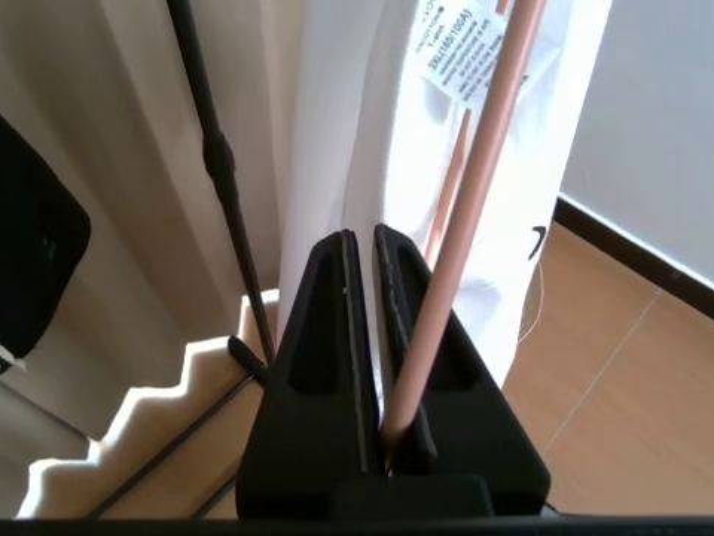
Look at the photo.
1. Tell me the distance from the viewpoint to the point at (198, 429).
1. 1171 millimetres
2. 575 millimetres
1
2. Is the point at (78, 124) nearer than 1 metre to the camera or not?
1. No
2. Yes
2
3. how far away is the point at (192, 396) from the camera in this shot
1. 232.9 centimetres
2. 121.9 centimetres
2
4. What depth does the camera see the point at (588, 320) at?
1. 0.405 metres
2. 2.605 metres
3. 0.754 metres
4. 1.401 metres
4
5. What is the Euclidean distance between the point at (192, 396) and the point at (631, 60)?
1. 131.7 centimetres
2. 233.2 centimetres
1
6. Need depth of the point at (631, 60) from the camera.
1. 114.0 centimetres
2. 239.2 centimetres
1
